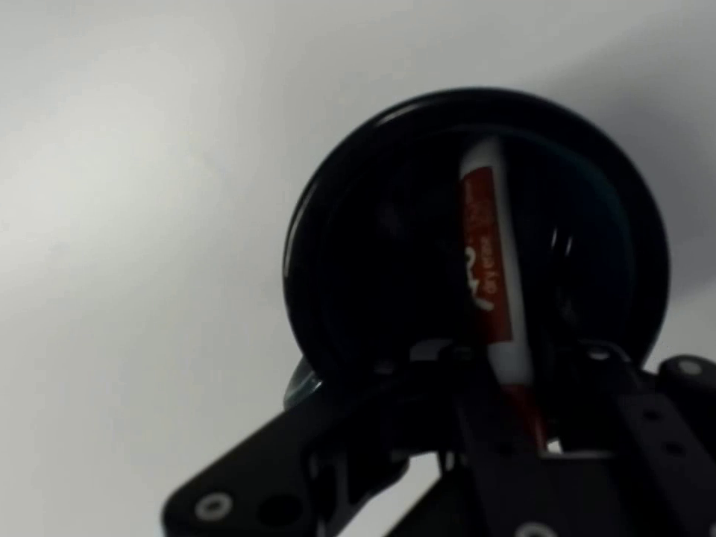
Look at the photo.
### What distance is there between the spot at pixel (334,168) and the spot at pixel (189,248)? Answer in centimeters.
12.7 cm

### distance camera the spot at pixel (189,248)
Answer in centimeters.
25.3 cm, roughly.

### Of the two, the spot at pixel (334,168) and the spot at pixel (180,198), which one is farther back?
The spot at pixel (180,198) sits farther back.

